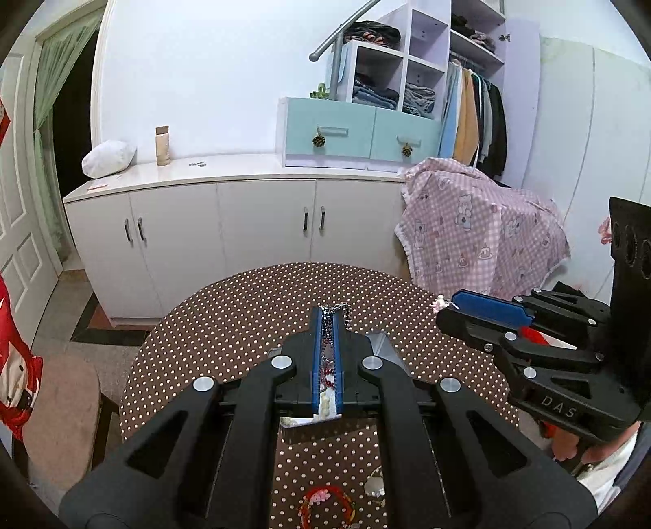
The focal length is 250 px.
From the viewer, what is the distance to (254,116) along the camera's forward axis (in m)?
1.133

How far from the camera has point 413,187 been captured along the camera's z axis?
3.372ft

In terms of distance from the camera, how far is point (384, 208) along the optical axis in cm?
107.2

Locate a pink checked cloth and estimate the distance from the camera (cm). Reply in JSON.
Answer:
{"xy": [476, 227], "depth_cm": 76.1}

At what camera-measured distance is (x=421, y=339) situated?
35.8cm

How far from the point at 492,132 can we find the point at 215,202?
4.544 ft

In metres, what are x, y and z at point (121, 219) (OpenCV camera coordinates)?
(-0.819, -0.131, 0.746)

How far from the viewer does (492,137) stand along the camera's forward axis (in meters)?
1.030

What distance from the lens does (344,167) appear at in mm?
1035

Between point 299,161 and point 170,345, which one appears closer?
point 170,345

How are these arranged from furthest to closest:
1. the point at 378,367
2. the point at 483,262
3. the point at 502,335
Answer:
the point at 483,262 → the point at 502,335 → the point at 378,367

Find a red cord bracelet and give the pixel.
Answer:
(325, 503)

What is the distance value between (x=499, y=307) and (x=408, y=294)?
0.332m

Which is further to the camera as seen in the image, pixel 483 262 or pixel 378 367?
pixel 483 262

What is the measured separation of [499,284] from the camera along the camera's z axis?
835 millimetres

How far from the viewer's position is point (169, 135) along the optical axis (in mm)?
1033

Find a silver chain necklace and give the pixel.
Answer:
(337, 307)

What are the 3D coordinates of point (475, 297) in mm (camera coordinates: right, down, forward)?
(98, 30, 142)

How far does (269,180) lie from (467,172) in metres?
0.887

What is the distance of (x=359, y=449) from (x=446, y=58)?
4.706 ft
